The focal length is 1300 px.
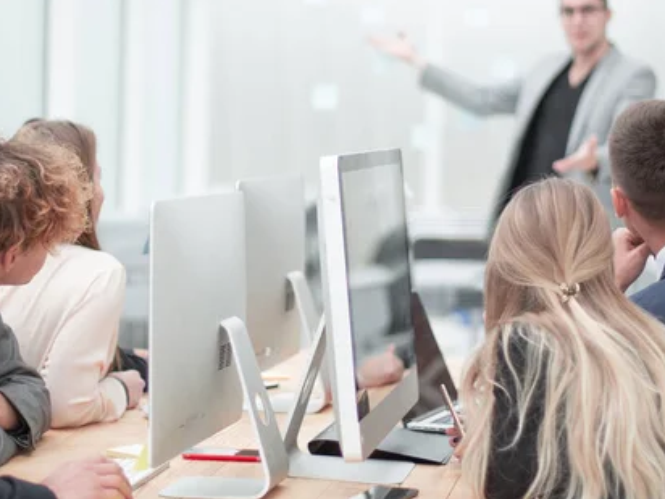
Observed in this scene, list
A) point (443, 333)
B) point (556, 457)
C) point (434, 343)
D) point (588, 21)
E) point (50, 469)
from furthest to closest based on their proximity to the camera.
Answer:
point (443, 333) > point (588, 21) > point (434, 343) > point (50, 469) > point (556, 457)

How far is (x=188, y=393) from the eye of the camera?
6.57 ft

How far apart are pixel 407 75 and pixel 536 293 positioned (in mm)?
5877

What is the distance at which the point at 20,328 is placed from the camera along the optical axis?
2.50m

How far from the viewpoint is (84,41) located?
6352 millimetres

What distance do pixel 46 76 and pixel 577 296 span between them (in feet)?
14.4

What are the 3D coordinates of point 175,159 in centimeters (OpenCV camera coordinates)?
(-95, -54, 782)

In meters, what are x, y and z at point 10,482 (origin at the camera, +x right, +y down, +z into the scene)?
(-0.44, 0.31, 1.76)

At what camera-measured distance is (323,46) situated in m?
7.66

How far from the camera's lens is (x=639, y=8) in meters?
7.14

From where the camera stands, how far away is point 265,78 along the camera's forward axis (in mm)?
7790

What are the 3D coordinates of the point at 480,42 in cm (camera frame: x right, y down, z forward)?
(85, -119, 747)

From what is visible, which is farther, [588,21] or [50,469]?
[588,21]

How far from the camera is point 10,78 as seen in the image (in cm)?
550

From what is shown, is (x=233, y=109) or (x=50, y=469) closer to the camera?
(x=50, y=469)

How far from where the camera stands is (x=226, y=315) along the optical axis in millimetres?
2150

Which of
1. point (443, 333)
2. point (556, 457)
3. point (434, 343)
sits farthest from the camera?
point (443, 333)

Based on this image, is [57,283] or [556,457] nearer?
[556,457]

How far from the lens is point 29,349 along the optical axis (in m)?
2.50

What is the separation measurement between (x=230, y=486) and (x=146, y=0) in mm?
5469

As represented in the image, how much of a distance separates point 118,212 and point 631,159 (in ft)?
16.1

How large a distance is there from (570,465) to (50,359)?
3.60ft

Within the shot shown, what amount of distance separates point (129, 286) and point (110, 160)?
5.42ft
